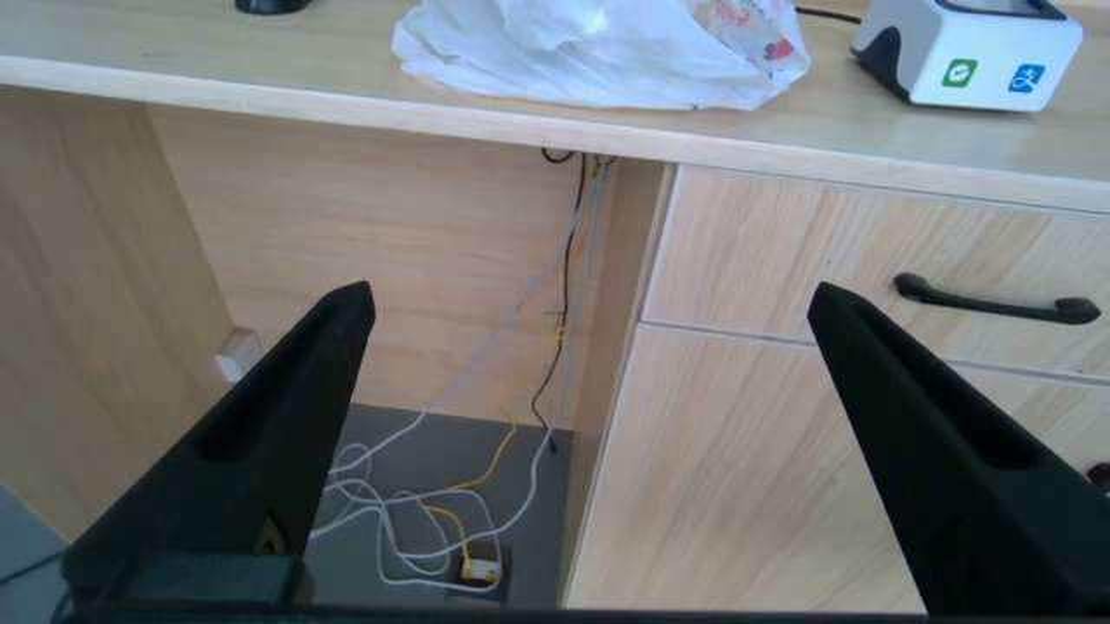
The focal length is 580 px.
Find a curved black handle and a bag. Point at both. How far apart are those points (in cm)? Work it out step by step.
Curved black handle: at (1077, 312), depth ≈ 34.3 cm
Bag: at (687, 54), depth ≈ 27.3 cm
Offset across the image ≈ 27.6 cm
Depth offset = 34.3 − 27.3 = 7.0 cm
Distance = √(offset across the image² + depth offset²) = √(27.6² + 7.0²) = 28.5 cm
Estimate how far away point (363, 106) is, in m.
0.301
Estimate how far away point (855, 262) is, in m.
0.354
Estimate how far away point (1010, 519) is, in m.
0.074
